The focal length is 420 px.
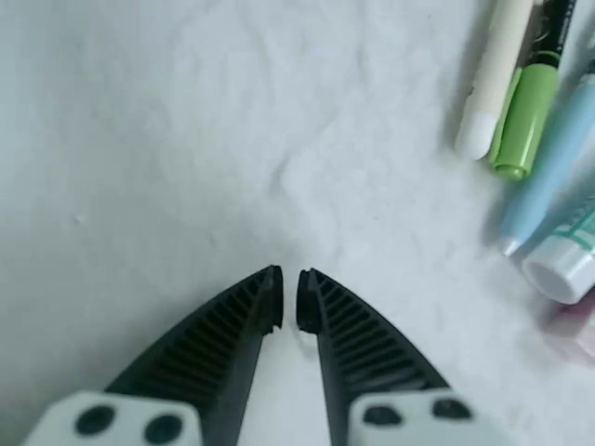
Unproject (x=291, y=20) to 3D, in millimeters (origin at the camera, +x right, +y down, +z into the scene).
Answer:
(-5, -72, 149)

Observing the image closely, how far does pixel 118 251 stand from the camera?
5.36 inches

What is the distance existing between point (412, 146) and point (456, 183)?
0.02 m

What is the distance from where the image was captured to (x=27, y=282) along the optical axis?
5.25 inches

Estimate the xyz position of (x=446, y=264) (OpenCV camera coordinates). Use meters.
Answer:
(0.047, 0.014, 0.141)

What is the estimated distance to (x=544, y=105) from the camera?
5.44 inches

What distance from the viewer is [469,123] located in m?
0.14

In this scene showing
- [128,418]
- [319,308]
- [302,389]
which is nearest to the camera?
[128,418]

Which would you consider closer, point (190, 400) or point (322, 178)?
point (190, 400)

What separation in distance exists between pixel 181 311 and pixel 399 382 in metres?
0.08

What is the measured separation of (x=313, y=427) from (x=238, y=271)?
2.20 inches

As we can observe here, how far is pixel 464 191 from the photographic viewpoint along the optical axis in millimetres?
144

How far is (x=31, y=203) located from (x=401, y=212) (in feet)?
0.40

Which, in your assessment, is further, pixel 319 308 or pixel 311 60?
pixel 311 60

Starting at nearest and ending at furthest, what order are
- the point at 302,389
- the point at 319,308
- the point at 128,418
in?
the point at 128,418 → the point at 319,308 → the point at 302,389

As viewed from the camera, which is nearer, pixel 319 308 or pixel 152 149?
pixel 319 308

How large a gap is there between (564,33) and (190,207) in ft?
0.46

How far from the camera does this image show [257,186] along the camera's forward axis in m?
0.14

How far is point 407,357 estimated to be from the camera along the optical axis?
93mm

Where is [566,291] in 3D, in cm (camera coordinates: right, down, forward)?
(8.0, 2.1, 13.0)

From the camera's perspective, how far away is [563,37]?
142 mm

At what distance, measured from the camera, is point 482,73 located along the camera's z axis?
5.65 inches
